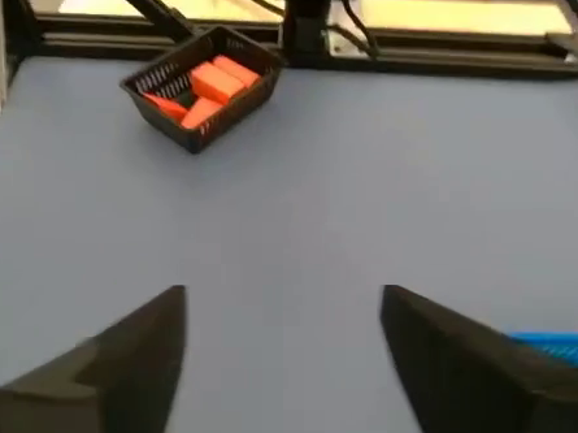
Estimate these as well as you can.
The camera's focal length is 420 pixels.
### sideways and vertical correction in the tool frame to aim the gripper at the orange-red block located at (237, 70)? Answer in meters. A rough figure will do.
left: 0.02m, up: 0.06m

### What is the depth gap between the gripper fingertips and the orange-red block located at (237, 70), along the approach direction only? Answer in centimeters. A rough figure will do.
41cm

